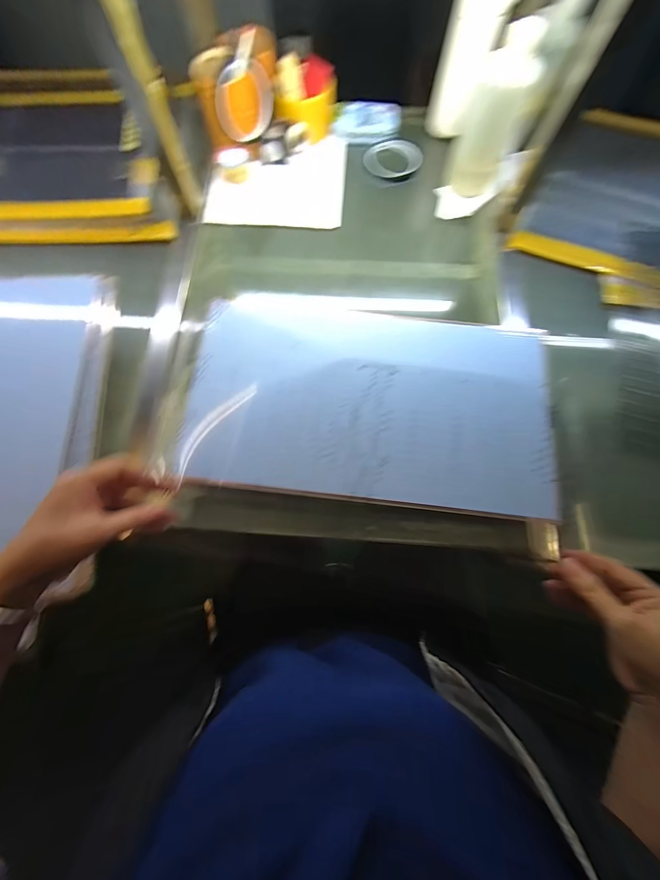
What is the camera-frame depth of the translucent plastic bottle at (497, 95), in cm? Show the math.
Edges: (538, 14), (462, 197)
Physical size across the line of sight: about 28.7 cm
Apparent size = sqrt((538 - 462)^2 + (197 - 14)^2) = 198 px
Focal length: about 310 px
Distance = focal length * physical size / apparent size = 310 * 28.7 / 198 = 44.9 cm
